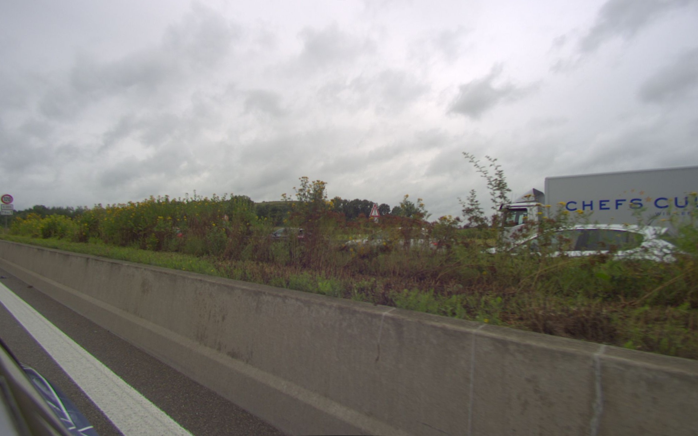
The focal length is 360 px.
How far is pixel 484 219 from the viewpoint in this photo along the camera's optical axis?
139 inches

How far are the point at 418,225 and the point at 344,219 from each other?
3.66 feet

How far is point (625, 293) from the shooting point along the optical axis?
2.80m

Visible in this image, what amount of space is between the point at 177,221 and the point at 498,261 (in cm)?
737

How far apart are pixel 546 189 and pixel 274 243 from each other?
1147cm

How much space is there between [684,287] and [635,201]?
2.33 feet

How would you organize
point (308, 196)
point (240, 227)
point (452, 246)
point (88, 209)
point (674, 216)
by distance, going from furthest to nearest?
point (88, 209) > point (240, 227) > point (308, 196) > point (452, 246) > point (674, 216)

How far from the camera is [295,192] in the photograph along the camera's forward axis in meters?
5.05

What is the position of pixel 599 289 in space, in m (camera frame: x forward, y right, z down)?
(2.99, 2.10, 0.58)

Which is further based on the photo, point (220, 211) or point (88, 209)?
point (88, 209)

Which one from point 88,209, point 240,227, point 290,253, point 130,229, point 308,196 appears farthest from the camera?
point 88,209

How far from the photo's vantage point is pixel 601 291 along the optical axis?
9.54ft

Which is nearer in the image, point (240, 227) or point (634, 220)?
point (634, 220)

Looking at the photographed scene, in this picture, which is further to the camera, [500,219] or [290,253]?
[290,253]

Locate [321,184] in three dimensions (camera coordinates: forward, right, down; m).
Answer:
(5.09, -0.31, -0.45)

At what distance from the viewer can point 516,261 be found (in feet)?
10.7

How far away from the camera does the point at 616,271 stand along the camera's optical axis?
2847 mm

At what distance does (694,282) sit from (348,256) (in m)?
3.68

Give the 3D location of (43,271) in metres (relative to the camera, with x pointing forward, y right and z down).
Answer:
(8.21, -6.79, 1.22)

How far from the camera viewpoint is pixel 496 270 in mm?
3366

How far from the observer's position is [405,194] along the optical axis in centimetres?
404

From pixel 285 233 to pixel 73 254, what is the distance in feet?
15.5

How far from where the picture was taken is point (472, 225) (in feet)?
12.0
